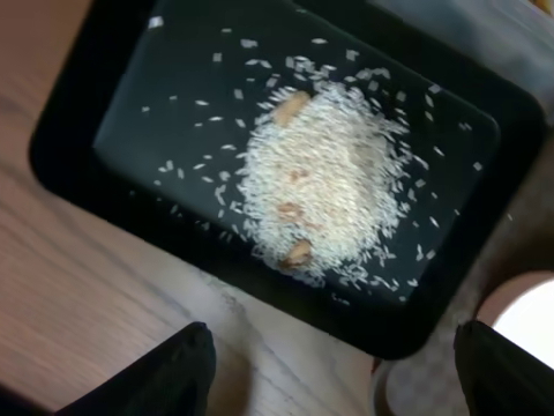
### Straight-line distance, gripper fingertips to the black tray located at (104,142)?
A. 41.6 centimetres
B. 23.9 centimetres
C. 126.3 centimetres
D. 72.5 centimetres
B

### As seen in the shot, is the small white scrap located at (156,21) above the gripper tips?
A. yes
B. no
A

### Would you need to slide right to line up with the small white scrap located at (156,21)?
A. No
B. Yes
A

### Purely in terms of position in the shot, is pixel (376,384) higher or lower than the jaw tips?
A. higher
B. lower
B

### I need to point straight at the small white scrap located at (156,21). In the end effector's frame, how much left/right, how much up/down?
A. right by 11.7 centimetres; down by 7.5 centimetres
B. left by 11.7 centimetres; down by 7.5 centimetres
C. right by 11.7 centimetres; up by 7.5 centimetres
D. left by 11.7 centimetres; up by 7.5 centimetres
D

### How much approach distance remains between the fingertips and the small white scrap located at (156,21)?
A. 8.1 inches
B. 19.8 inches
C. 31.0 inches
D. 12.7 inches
A

